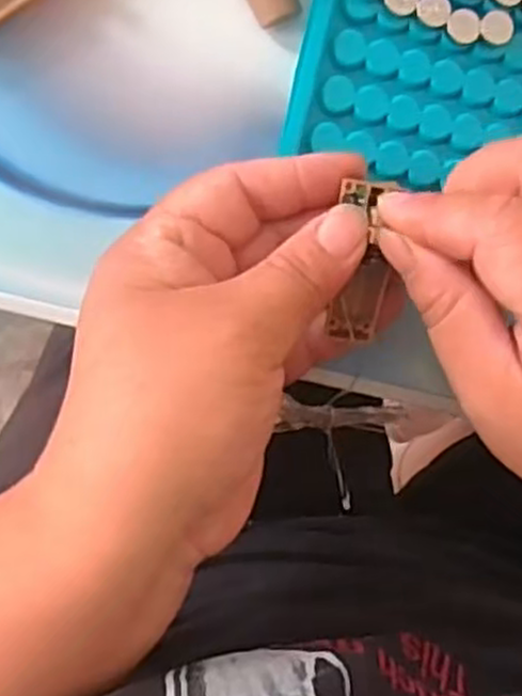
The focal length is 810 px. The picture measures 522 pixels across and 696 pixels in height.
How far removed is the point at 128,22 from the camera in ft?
0.873

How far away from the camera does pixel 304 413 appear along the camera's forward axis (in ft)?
0.879

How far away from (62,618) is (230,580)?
120mm

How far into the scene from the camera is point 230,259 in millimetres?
242

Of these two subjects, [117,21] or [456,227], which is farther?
[117,21]

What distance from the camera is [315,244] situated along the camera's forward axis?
0.771 feet

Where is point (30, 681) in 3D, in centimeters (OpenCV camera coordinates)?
(-5.6, 8.0, 20.2)

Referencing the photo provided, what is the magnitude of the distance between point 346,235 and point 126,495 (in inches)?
3.82

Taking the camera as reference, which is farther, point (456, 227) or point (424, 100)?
point (424, 100)

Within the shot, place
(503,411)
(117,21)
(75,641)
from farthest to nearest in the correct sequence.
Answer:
(117,21), (503,411), (75,641)

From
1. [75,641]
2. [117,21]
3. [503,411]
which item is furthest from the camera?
[117,21]

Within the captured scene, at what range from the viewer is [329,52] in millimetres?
263

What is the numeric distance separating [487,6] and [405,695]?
0.734 ft

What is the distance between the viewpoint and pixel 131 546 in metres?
0.201

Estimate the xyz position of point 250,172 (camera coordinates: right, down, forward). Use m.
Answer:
(-0.003, -0.053, 0.240)

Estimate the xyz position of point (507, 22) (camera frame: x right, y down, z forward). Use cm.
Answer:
(8.2, -10.8, 26.4)

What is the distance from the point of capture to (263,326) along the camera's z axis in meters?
0.214

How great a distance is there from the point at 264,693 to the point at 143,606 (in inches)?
1.65

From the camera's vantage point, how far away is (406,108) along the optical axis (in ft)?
0.878

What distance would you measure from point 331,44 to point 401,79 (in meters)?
0.027

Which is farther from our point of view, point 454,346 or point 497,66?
point 497,66

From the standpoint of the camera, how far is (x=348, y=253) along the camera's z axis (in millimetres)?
237

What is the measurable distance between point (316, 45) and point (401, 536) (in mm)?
212
